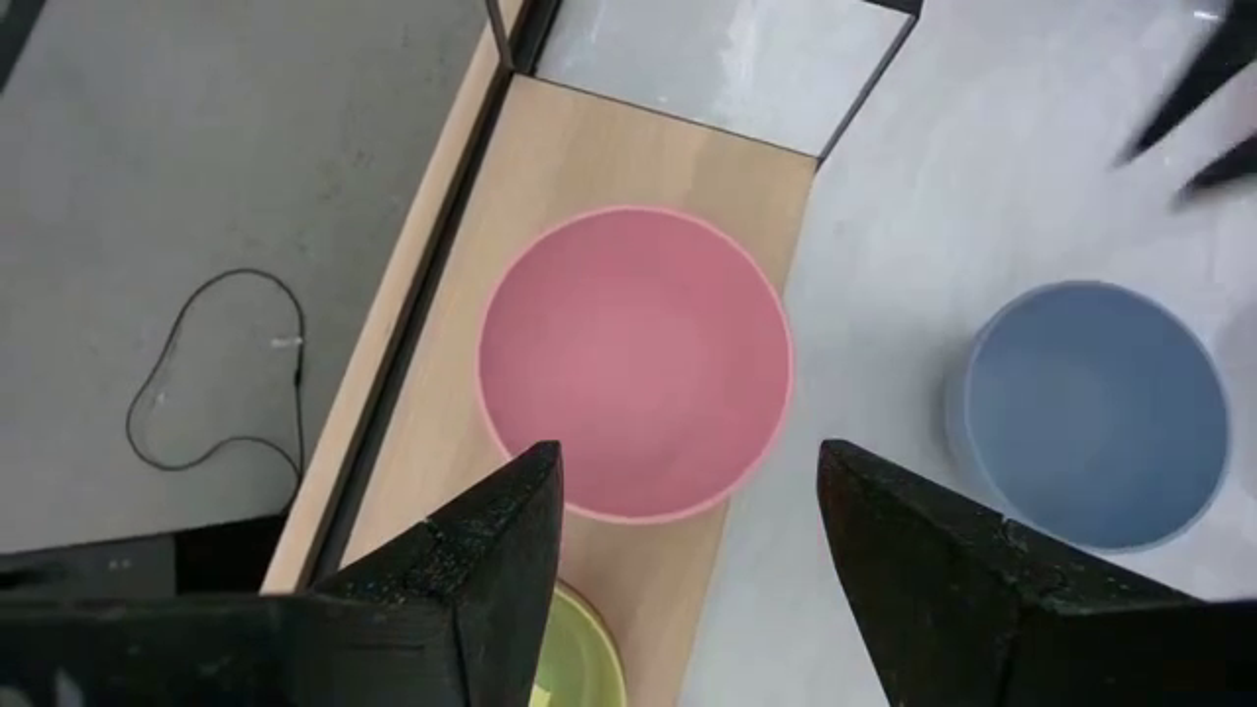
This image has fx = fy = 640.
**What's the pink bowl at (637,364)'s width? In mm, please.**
146 mm.

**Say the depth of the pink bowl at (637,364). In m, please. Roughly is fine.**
0.36 m.

